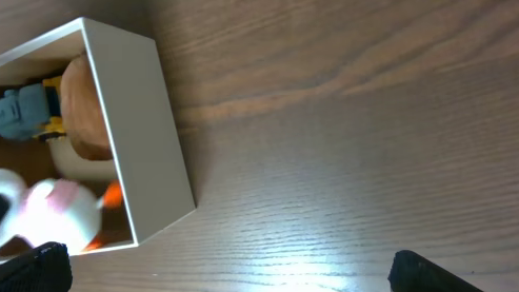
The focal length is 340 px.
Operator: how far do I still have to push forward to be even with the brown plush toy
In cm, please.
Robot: 21.8 centimeters or so.
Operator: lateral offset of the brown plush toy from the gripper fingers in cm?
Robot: Just about 13.2 centimeters left.
